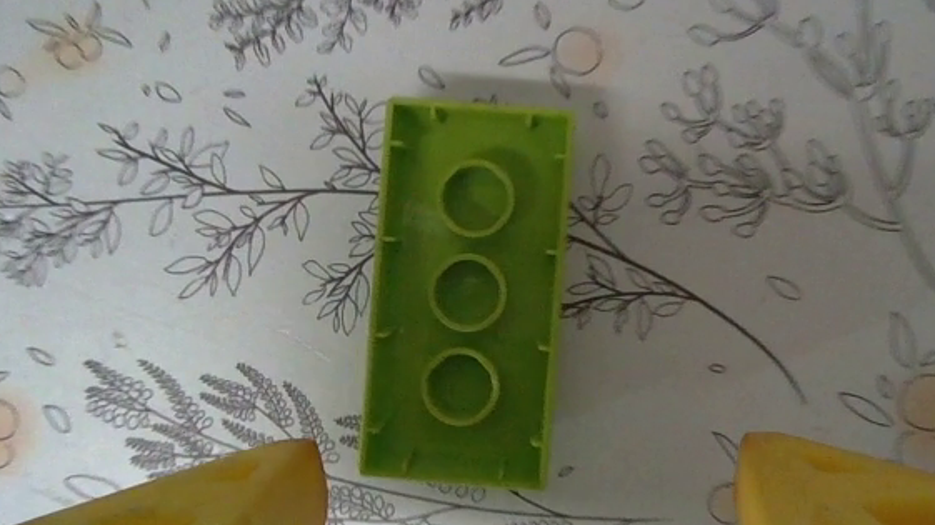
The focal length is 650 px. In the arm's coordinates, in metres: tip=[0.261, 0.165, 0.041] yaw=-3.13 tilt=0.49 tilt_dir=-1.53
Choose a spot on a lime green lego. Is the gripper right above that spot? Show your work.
Lime green lego: pixel (467, 290)
Going straight down, the gripper lands at: (532, 437)
Error right in the picture ≈ -0.010 m
Error up in the picture ≈ 0.025 m
Picture right, in the arm's axes = (cos(yaw), sin(yaw)) = (cos(-3.13), sin(-3.13)) = (-1.000, -0.012)
Picture up, in the arm's axes = (-sin(yaw), cos(yaw)) = (0.012, -1.000)
Move = error right · picture right + error up · picture up = -0.010 · (-1.000, -0.012) + 0.025 · (0.012, -1.000) = (0.010, -0.025) m
Target = tip + move = (0.261, 0.165) + (0.010, -0.025) = (0.271, 0.140) m
Length of the move = √(0.010² + (-0.025)²) = 0.027 m
Lined up (within 0.02 m)? 0.027 ≥ 0.02, so no
